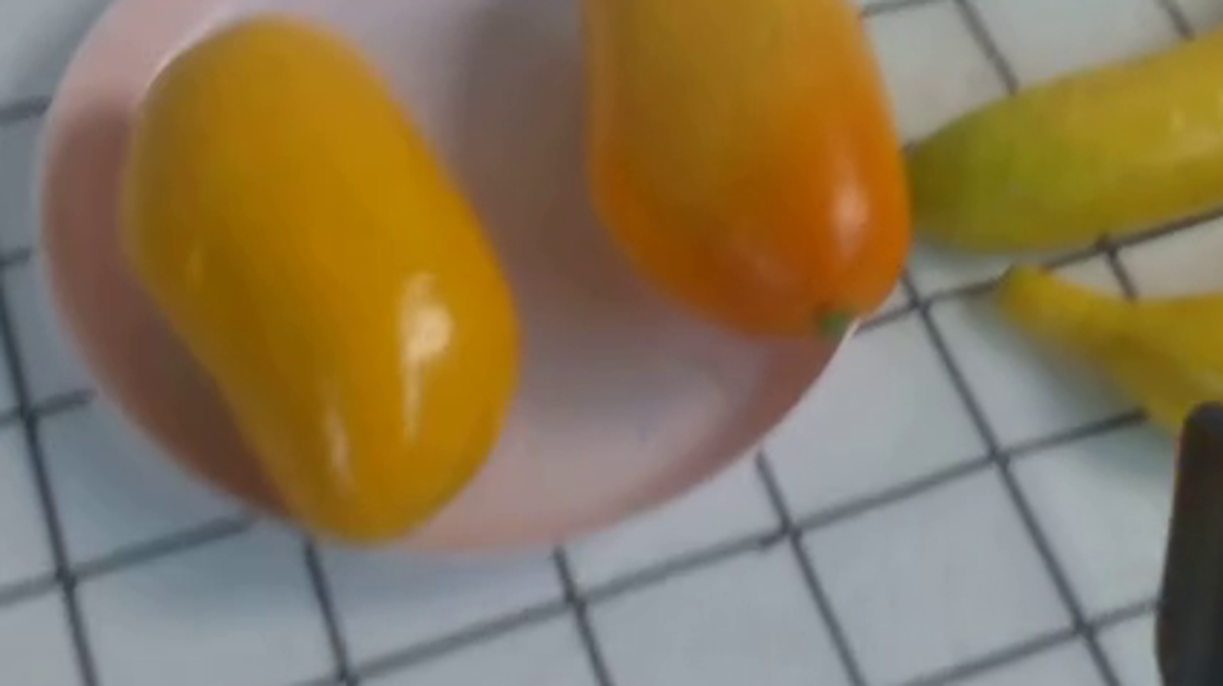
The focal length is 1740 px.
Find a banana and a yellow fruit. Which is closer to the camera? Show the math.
Banana: pixel (1195, 125), depth ≈ 36.9 cm
Yellow fruit: pixel (304, 240), depth ≈ 32.9 cm
Depths: 32.9 < 36.9
Closer: yellow fruit
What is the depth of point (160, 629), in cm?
35.0
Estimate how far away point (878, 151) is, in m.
0.345
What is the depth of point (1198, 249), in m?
0.394
